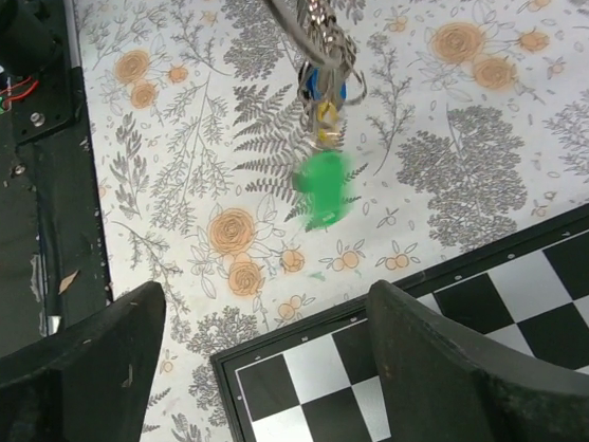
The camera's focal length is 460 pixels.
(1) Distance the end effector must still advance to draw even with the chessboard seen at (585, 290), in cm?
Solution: 6.7
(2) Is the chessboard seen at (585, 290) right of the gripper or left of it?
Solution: right
